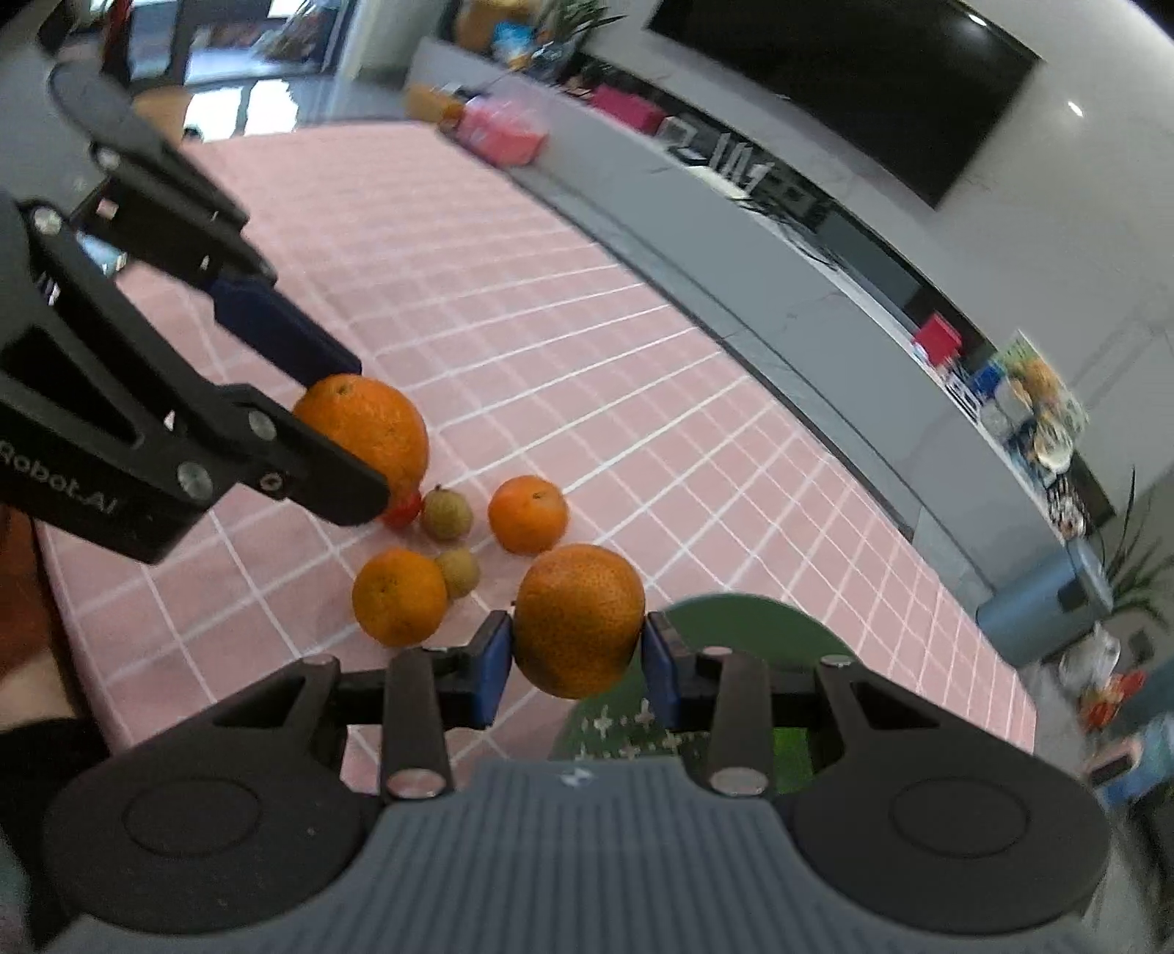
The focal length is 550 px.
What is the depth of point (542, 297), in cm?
48.3
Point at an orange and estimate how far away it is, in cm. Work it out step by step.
Location: (580, 597)
Endpoints: (555, 695), (597, 546)
Apparent span = √((597 - 555)² + (695 - 546)²) = 155 px
Actual span ≈ 4.1 cm
Distance = focal length · actual span / apparent span = 550 · 4.1 / 155 = 14.5 cm
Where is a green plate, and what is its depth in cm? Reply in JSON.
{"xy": [748, 617], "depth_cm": 25.1}
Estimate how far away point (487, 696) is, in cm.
10.5
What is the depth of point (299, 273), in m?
0.373
